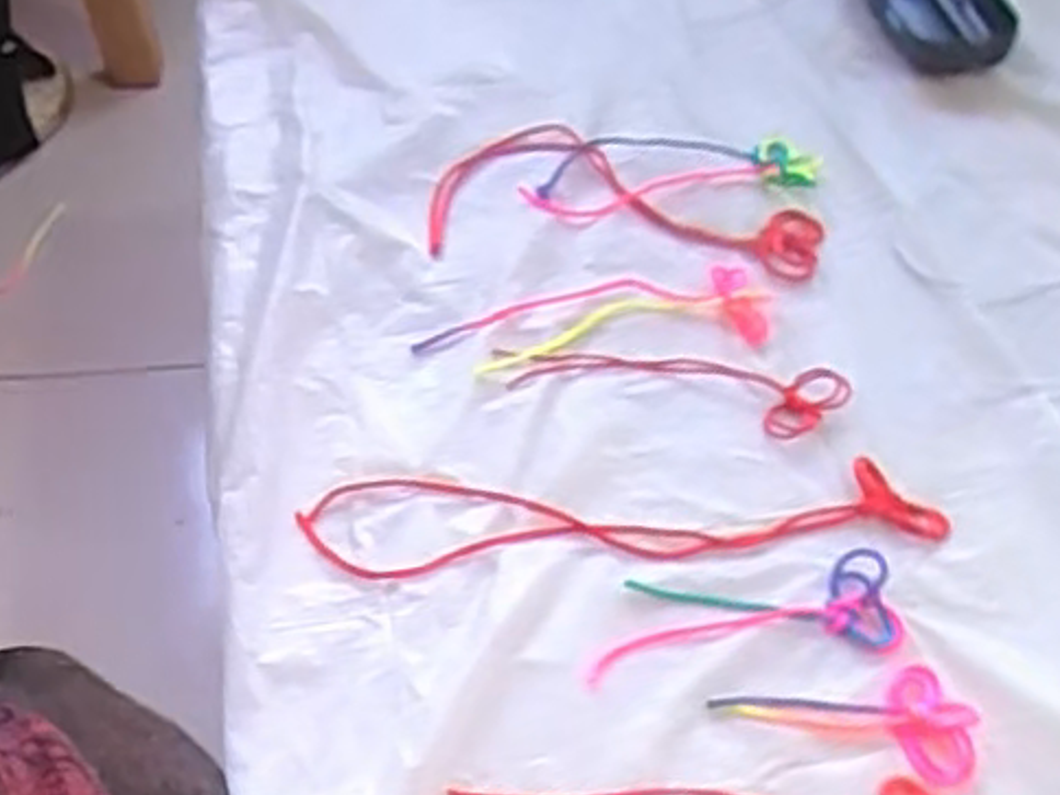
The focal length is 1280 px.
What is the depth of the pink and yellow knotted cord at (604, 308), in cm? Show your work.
Endpoints: (411, 344), (768, 308)
Actual size ≈ 13.9 cm
Size in the image = sqrt((768 - 411)^2 + (344 - 308)^2) = 359 px
Depth = focal length * actual size / size in the image = 1280 * 13.9 / 359 = 49.6 cm
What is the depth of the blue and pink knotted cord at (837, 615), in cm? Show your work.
Endpoints: (589, 669), (904, 637)
Actual size ≈ 10.3 cm
Size in the image = sqrt((904 - 589)^2 + (669 - 637)^2) = 317 px
Depth = focal length * actual size / size in the image = 1280 * 10.3 / 317 = 41.6 cm
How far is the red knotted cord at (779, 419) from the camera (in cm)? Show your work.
Endpoints: (506, 383), (843, 406)
Actual size ≈ 12.6 cm
Size in the image = sqrt((843 - 506)^2 + (406 - 383)^2) = 338 px
Depth = focal length * actual size / size in the image = 1280 * 12.6 / 338 = 47.7 cm
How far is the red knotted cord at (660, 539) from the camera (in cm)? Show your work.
Endpoints: (298, 531), (932, 506)
Actual size ≈ 21.9 cm
Size in the image = sqrt((932 - 298)^2 + (531 - 506)^2) = 634 px
Depth = focal length * actual size / size in the image = 1280 * 21.9 / 634 = 44.2 cm
